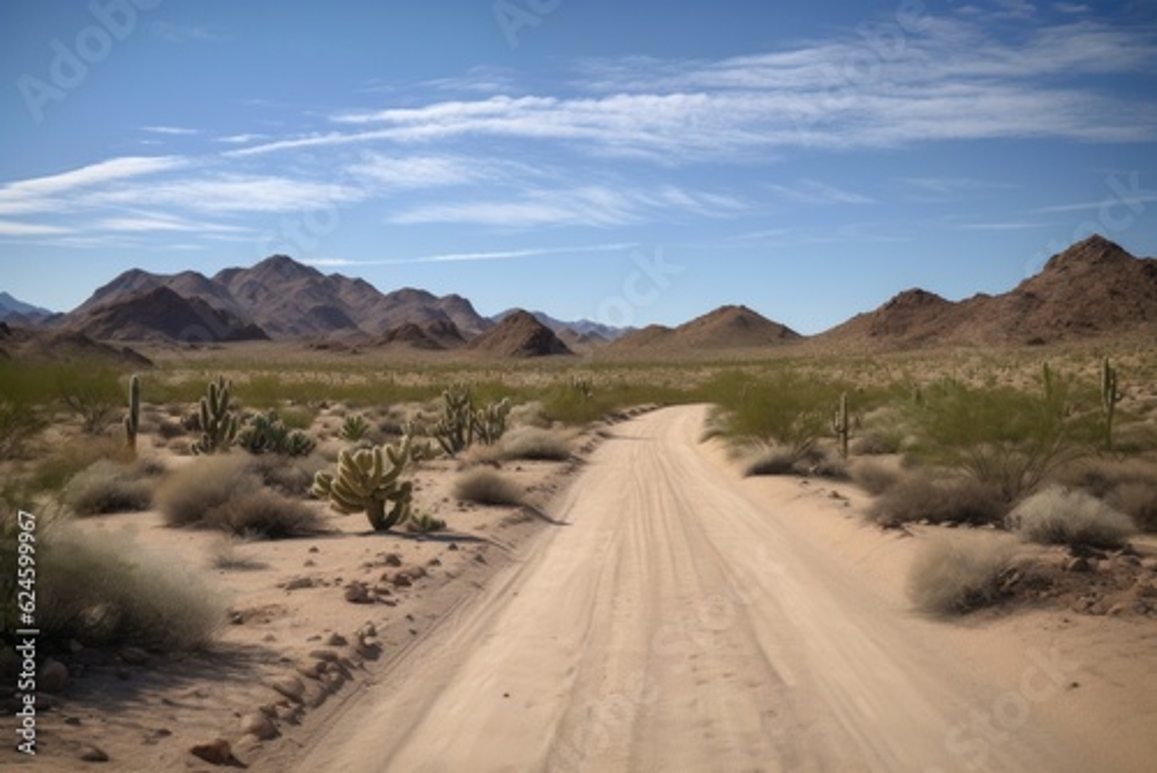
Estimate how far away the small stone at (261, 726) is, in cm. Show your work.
Opposite edges: (240, 728), (278, 728)
True size ≈ 24.5 cm
Size in pixels = 278 - 240 = 38 px
Focal length ≈ 990 px
Distance = focal length · true size / size in pixels = 990 · 24.5 / 38 = 638.3 cm
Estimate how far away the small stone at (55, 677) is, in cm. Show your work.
Opposite edges: (52, 658), (52, 692)
True size ≈ 22.6 cm
Size in pixels = 692 - 658 = 34 px
Distance = focal length · true size / size in pixels = 990 · 22.6 / 34 = 658.1 cm
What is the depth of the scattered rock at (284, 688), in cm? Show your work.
Opposite edges: (267, 678), (304, 701)
True size ≈ 31.9 cm
Size in pixels = √((304 - 267)² + (701 - 678)²) = 44 px
Distance = focal length · true size / size in pixels = 990 · 31.9 / 44 = 717.8 cm
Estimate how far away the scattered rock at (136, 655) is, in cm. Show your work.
Opposite edges: (118, 655), (152, 655)
True size ≈ 25.0 cm
Size in pixels = 152 - 118 = 34 px
Distance = focal length · true size / size in pixels = 990 · 25.0 / 34 = 727.9 cm
